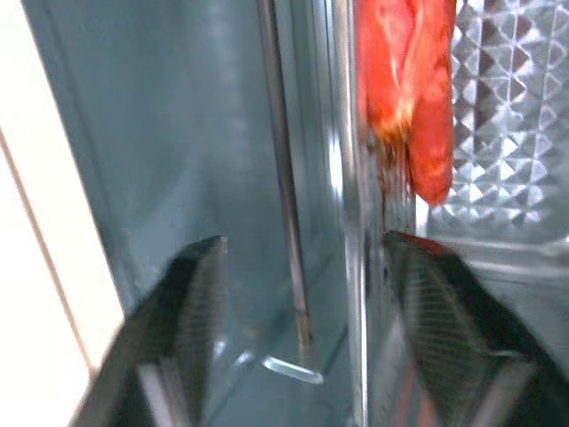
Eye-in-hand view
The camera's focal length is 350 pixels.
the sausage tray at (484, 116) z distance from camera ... 8.1 inches
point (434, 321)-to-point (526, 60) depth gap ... 4.4 inches
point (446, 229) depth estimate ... 9.6 inches
